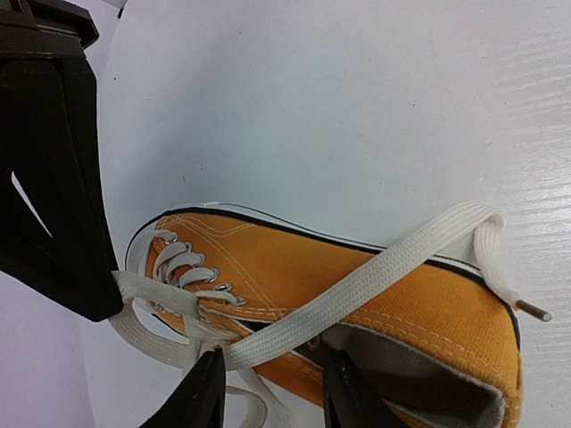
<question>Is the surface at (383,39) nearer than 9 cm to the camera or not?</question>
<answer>No.</answer>
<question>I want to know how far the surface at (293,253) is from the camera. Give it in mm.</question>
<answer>129 mm.</answer>
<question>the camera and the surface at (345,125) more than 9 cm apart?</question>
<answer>Yes.</answer>
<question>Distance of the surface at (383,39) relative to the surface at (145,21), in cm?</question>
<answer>41.1 cm.</answer>
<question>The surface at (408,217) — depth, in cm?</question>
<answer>13.2 cm.</answer>
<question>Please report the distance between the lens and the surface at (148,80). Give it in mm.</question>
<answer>328 mm.</answer>
